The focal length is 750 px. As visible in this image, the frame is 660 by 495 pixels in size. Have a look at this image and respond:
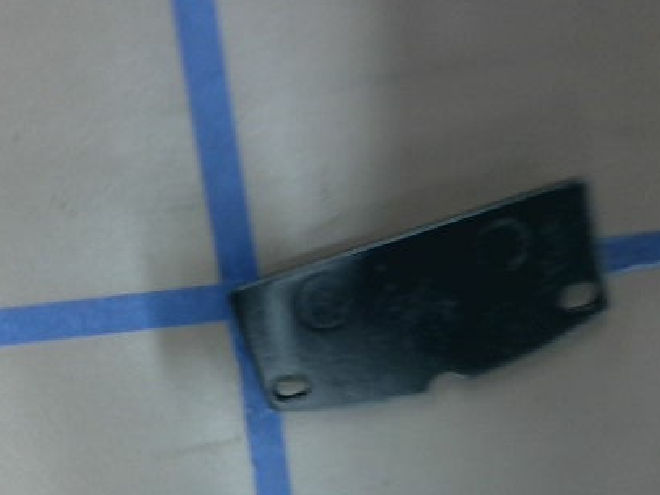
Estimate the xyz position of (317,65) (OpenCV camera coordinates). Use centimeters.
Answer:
(-0.3, -4.2, 17.9)

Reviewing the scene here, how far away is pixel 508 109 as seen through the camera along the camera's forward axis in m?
0.180

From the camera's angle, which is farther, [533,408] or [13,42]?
[533,408]

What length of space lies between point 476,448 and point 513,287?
2.01 inches

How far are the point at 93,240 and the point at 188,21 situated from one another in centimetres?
5.8

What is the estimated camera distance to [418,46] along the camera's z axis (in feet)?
0.581

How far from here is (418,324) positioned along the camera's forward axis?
183mm

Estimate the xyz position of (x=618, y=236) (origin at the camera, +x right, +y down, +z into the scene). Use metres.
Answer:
(0.073, -0.003, 0.188)

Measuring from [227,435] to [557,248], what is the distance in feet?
0.327

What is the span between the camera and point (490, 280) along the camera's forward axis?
18.0 centimetres

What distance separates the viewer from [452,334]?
0.603 ft

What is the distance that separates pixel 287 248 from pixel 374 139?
0.035m

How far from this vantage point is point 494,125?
18.1 cm

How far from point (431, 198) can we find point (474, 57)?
3.4 cm

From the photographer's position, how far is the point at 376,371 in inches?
7.35

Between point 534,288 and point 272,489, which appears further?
point 272,489

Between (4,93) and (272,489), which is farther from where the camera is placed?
(272,489)

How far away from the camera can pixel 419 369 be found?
0.611ft

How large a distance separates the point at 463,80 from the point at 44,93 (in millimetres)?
99

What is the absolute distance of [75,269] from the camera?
0.191 m

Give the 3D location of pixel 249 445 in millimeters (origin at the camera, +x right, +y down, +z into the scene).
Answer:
(-22, 54, 203)
